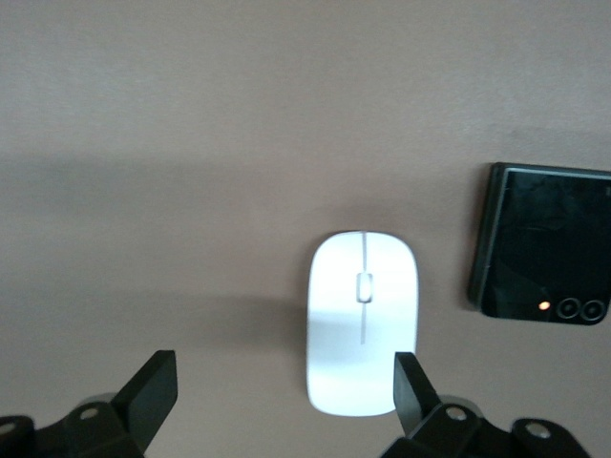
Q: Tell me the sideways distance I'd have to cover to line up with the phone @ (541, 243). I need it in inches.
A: 5.2 inches to the right.
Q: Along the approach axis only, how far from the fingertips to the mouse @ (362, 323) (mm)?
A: 30 millimeters.
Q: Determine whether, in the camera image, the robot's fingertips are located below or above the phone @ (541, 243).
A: Below.
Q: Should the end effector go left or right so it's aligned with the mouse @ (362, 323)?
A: Right.
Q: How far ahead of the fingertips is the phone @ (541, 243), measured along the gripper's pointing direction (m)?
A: 0.033 meters.
